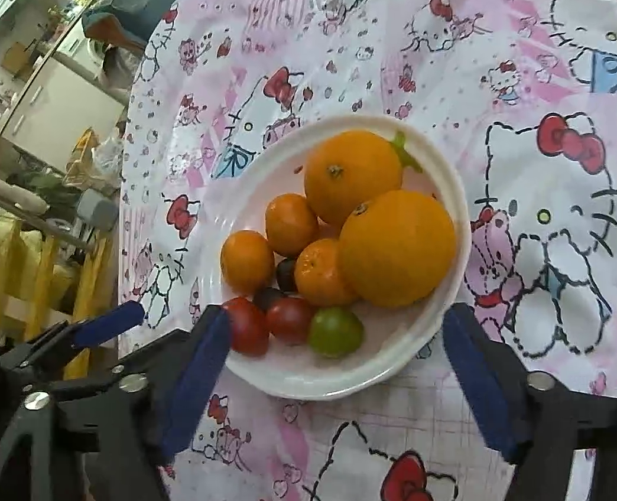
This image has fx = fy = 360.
Question: Based on this photo, what's the distance between the spot at pixel column 257, row 438 and the green grape located at column 336, row 337 (centimeters)?
Answer: about 10.2 centimetres

Question: Estimate how far from the lens the spot at pixel column 52, row 187 is. Use centimeters.
Answer: about 181.5 centimetres

Question: How far away from the viewer does the spot at pixel column 223, row 59 sit (centimeters)?
Answer: about 41.0 centimetres

Question: Depth reading at the green grape located at column 336, row 337 (centimeters)?
Answer: about 20.2 centimetres

